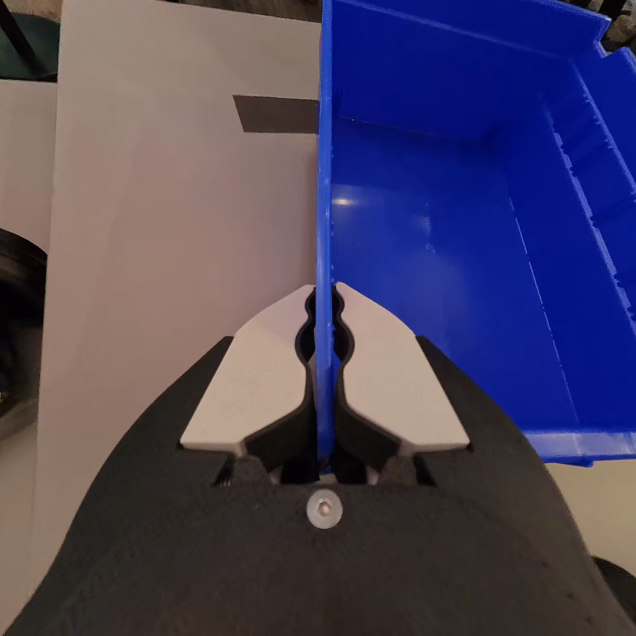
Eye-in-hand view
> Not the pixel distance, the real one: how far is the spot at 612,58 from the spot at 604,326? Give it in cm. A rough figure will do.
19 cm
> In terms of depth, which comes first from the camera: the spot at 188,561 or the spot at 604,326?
the spot at 188,561
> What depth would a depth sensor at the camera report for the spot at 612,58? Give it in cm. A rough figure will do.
19 cm
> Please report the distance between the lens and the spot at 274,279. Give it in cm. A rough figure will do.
22 cm
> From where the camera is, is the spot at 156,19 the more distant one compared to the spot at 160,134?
yes
